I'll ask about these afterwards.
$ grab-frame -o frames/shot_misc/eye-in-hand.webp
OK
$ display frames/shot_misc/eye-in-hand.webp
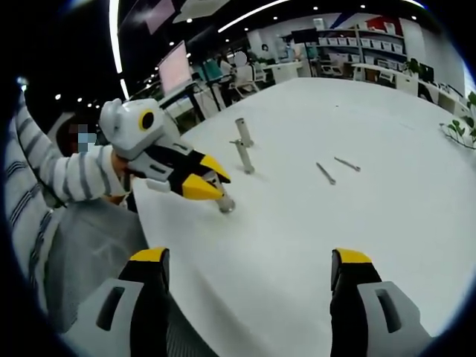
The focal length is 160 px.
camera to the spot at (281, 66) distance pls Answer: About 261.7 cm
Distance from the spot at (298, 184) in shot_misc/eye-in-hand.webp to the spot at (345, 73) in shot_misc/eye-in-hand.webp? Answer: About 477.1 cm
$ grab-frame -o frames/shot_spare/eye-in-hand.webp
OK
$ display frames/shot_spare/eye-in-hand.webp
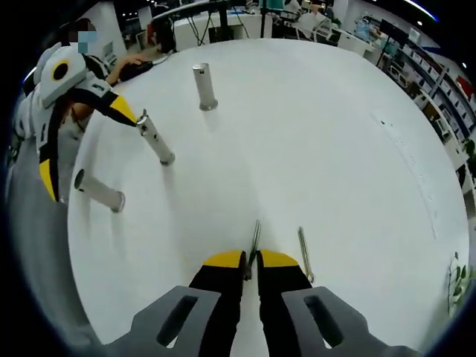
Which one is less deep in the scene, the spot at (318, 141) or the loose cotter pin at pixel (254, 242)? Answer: The loose cotter pin at pixel (254, 242)
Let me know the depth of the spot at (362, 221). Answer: About 13.0 cm
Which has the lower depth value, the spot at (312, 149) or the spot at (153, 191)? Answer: The spot at (153, 191)
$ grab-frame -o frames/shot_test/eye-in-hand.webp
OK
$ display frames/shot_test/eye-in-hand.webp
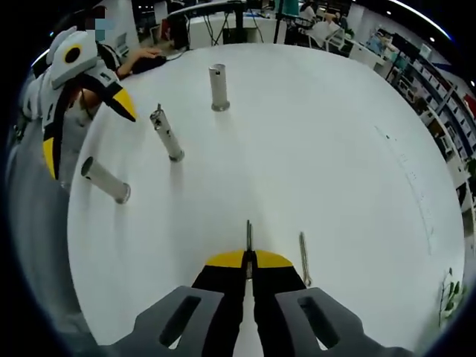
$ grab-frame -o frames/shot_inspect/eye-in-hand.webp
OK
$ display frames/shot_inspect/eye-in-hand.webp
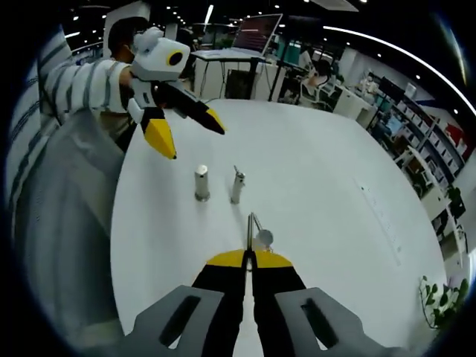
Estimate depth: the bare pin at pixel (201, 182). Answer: About 21.7 cm
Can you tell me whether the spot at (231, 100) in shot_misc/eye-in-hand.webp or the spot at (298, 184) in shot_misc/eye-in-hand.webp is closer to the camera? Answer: The spot at (298, 184) in shot_misc/eye-in-hand.webp
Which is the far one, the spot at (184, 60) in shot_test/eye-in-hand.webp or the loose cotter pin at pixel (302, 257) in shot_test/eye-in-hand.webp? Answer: The spot at (184, 60) in shot_test/eye-in-hand.webp
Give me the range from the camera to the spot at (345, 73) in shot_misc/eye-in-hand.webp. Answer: About 288.4 cm
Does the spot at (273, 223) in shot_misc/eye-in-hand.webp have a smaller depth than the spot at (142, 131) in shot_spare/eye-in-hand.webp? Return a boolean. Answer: False
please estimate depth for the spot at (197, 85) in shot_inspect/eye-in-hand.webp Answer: About 177.9 cm
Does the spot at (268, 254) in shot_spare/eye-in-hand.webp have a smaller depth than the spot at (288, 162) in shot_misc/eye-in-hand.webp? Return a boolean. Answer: True
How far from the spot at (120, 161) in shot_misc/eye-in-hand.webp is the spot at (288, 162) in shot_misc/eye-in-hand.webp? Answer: About 26.9 cm
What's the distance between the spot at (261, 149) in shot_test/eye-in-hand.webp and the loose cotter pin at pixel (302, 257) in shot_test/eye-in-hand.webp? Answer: About 12.0 cm
